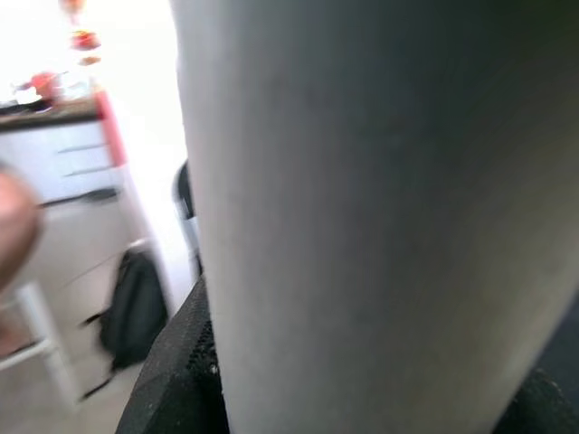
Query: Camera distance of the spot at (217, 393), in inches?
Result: About 2.5 inches
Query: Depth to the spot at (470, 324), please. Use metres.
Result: About 0.052 metres
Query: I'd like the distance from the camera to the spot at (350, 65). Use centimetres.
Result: About 4.0 centimetres
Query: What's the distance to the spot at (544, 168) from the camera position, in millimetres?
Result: About 43 millimetres
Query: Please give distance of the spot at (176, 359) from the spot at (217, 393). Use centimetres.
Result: About 0.9 centimetres
